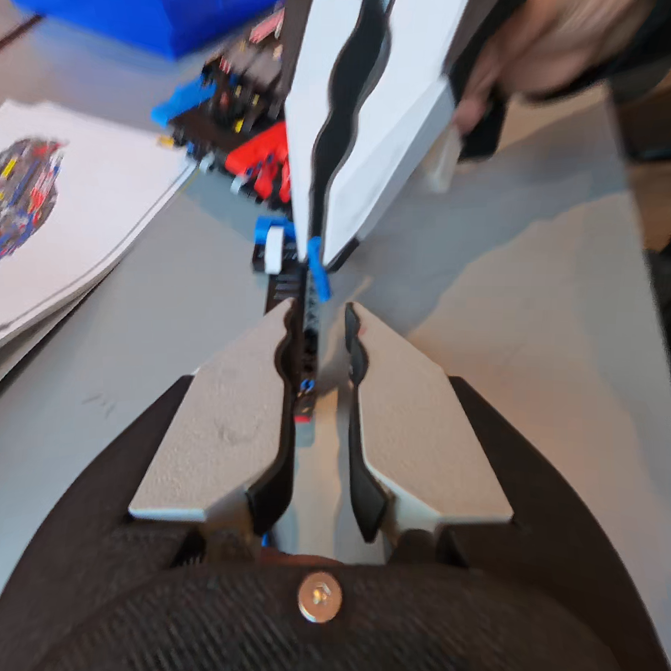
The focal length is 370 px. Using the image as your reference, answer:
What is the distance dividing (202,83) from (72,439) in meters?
0.232

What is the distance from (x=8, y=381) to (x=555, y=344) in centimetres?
29.1

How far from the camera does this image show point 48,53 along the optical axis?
0.367 metres

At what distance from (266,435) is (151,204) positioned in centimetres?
23.9

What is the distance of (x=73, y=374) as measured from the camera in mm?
190

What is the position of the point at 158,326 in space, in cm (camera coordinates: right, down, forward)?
(-10.1, -0.5, 20.6)

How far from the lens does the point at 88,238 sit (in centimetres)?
23.7

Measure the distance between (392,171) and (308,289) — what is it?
77mm

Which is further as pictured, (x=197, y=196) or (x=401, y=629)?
(x=197, y=196)

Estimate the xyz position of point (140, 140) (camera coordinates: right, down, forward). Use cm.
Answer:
(-15.7, -15.6, 29.2)

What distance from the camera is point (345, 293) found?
0.218 m

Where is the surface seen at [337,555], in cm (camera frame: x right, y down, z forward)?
(0.0, 9.0, 15.0)

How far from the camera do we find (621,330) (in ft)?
0.673

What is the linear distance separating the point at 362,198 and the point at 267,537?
13.8 cm

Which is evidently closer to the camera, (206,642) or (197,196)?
(206,642)

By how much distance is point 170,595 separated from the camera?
0.049m

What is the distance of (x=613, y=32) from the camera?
17.1 centimetres

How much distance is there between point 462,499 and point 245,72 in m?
0.262

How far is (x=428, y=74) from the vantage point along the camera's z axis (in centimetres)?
11.0

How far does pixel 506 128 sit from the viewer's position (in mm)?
298
